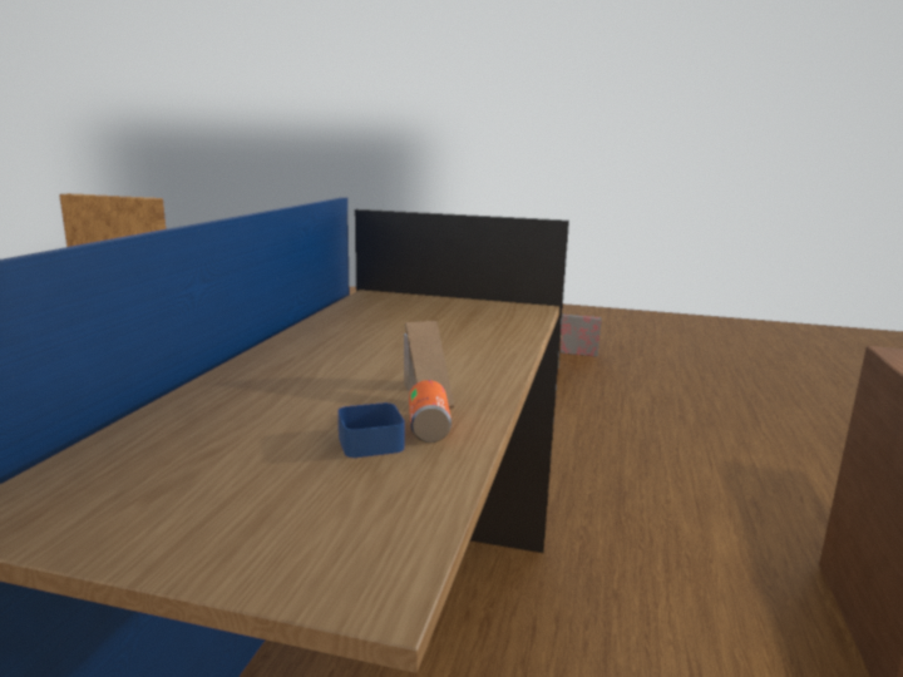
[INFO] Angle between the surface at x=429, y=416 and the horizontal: 90°
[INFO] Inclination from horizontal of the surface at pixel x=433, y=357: 46°
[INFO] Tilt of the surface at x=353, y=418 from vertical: 0°
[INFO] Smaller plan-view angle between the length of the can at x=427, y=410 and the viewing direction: 6°
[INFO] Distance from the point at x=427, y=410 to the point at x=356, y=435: 11.9 centimeters
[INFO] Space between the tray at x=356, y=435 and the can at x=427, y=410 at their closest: 1.3 centimeters
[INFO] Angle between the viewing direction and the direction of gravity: 73°
